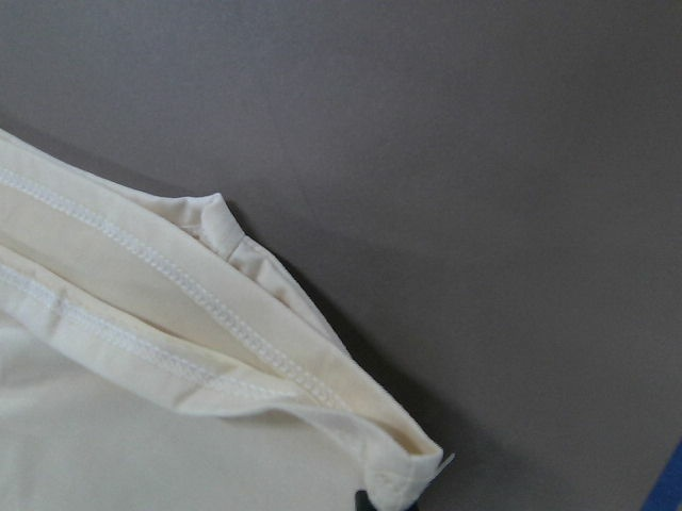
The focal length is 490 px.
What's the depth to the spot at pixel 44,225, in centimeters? 21.3 cm.
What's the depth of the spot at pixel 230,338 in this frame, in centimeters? 19.1 cm.
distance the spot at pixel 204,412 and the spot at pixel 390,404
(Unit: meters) 0.079 m.
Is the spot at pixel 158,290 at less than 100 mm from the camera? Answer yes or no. No.
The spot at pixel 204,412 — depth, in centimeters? 19.6 cm.
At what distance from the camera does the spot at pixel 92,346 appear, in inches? 8.2 in.
